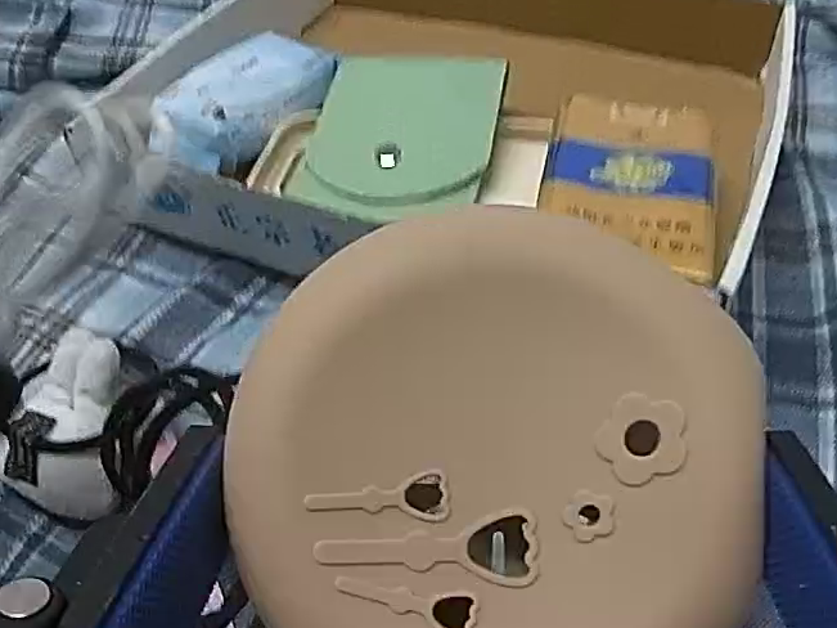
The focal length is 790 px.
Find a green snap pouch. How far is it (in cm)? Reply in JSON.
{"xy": [404, 133], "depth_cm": 28.9}
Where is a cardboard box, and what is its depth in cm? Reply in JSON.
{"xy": [567, 28], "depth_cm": 36.2}
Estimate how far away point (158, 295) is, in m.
0.261
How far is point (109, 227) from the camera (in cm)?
14.4
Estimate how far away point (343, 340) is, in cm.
10.8
